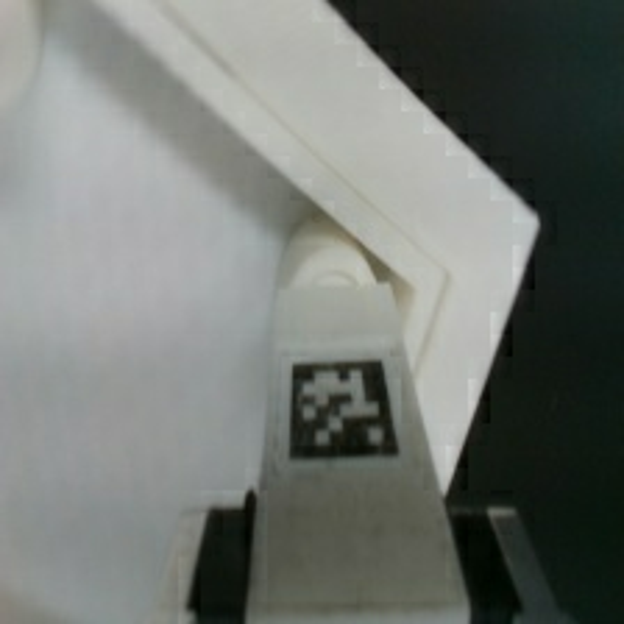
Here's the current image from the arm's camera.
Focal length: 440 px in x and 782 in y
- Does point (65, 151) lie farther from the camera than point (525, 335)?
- No
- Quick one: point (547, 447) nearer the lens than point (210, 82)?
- No
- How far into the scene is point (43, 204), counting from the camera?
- About 14.2 cm
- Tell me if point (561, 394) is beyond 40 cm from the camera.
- No
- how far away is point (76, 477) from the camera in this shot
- About 15.9 cm
